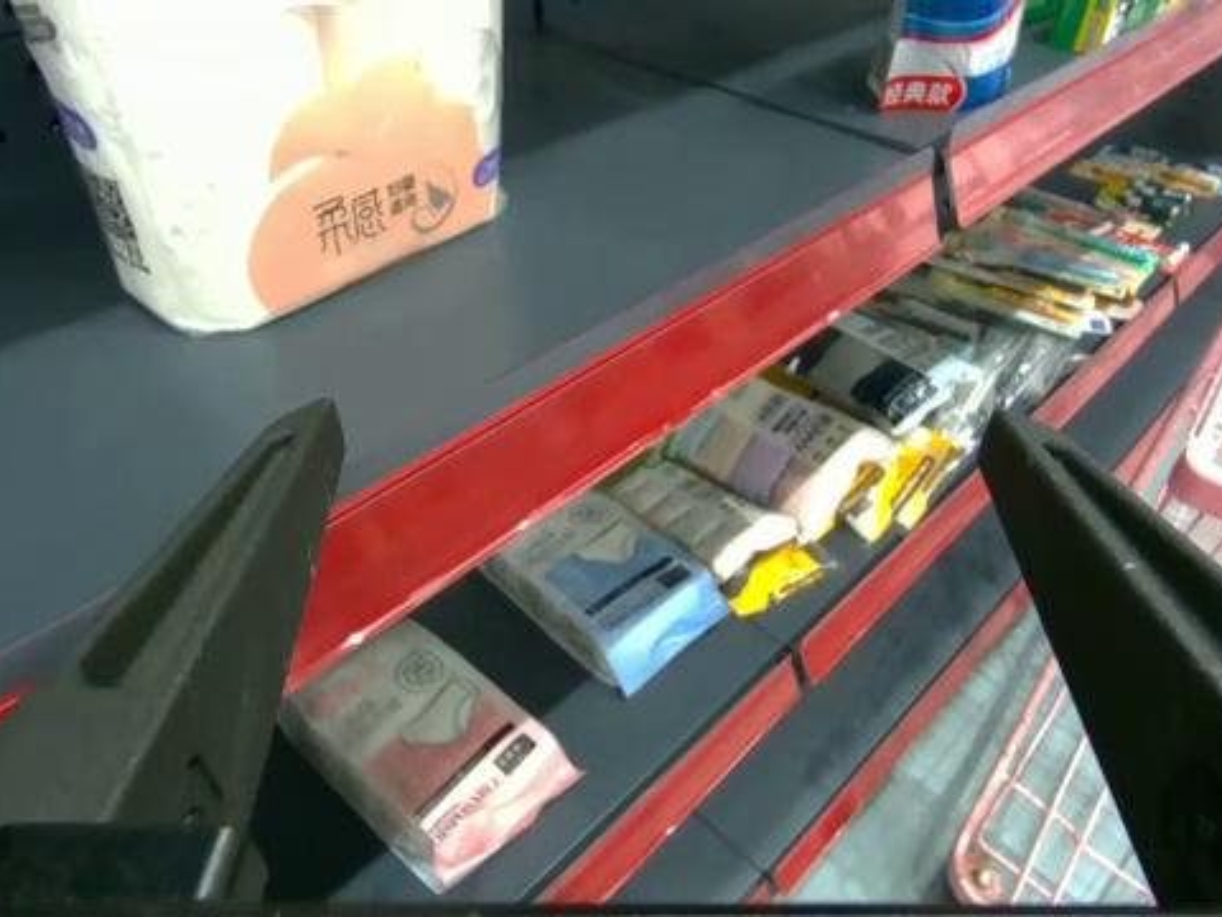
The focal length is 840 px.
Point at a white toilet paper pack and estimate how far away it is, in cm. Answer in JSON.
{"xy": [281, 123], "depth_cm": 27.2}
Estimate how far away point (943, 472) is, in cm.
81.2
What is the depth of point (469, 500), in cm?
27.7
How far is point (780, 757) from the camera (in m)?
1.061
